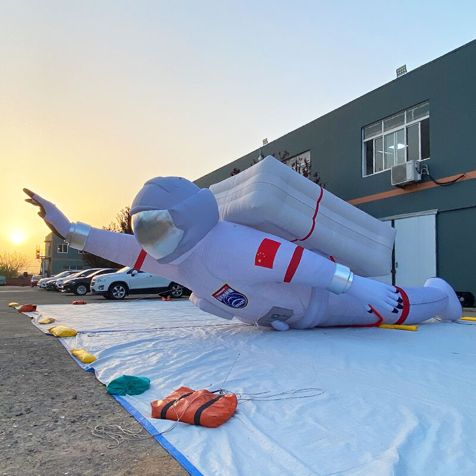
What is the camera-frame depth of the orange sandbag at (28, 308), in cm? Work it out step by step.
Edge pixels: (18, 309), (36, 307)
Real size across the line of sight ≈ 38.5 cm
Apparent size = √((36 - 18)² + (309 - 307)²) = 18 px
Focal length ≈ 420 px
Depth = focal length · real size / apparent size = 420 · 38.5 / 18 = 898.3 cm
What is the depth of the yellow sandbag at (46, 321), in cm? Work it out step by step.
Edge pixels: (38, 322), (54, 319)
Real size across the line of sight ≈ 25.7 cm
Apparent size = √((54 - 38)² + (322 - 319)²) = 16 px
Depth = focal length · real size / apparent size = 420 · 25.7 / 16 = 674.6 cm
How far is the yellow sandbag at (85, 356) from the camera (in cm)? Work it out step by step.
Edge pixels: (72, 349), (92, 362)
Real size across the line of sight ≈ 20.9 cm
Apparent size = √((92 - 72)² + (362 - 349)²) = 24 px
Depth = focal length · real size / apparent size = 420 · 20.9 / 24 = 365.8 cm
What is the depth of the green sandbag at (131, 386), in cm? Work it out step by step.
Edge pixels: (106, 385), (150, 385)
Real size across the line of sight ≈ 27.2 cm
Apparent size = 150 - 106 = 44 px
Depth = focal length · real size / apparent size = 420 · 27.2 / 44 = 259.6 cm
